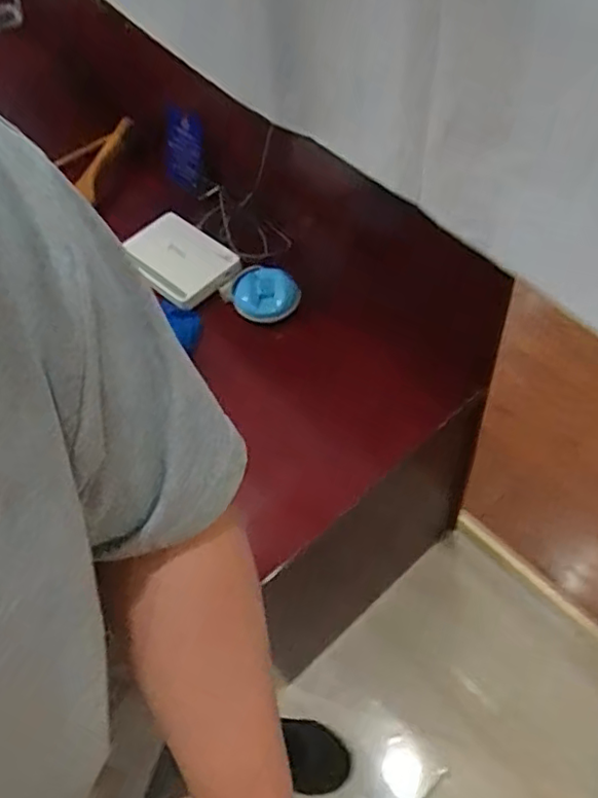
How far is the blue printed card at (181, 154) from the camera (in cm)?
135.5
